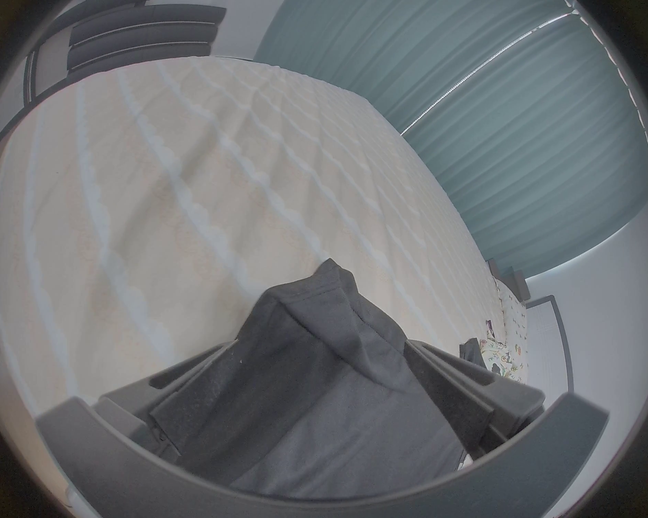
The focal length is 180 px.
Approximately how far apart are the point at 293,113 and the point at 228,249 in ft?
1.005

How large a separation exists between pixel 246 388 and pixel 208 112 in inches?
12.13

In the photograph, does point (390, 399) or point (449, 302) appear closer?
point (390, 399)

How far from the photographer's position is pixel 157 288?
0.094m

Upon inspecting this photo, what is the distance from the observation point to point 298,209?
19.1 centimetres

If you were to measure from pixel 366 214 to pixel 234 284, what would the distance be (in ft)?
0.689

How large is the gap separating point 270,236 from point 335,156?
21.3cm

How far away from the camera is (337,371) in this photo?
0.453 ft

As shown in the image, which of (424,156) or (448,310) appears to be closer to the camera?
(448,310)

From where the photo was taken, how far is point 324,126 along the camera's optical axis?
321mm

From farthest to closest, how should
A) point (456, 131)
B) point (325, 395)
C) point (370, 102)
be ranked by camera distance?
1. point (370, 102)
2. point (456, 131)
3. point (325, 395)

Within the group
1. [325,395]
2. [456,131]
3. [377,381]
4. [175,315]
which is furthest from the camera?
[456,131]

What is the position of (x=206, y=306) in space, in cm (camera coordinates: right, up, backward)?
(-8.4, -3.4, -11.1)

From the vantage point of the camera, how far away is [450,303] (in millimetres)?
340

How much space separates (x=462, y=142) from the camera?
0.909 meters

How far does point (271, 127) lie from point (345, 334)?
29.0 centimetres

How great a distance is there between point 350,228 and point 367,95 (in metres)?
1.446

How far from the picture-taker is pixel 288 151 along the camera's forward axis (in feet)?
0.720

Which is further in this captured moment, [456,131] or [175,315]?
[456,131]

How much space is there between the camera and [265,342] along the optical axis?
12.0 cm

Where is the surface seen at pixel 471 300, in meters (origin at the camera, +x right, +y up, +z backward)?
(0.467, -0.132, -0.458)

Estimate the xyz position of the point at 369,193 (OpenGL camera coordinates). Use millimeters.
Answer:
(79, 113, -295)

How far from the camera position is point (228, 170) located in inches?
6.22
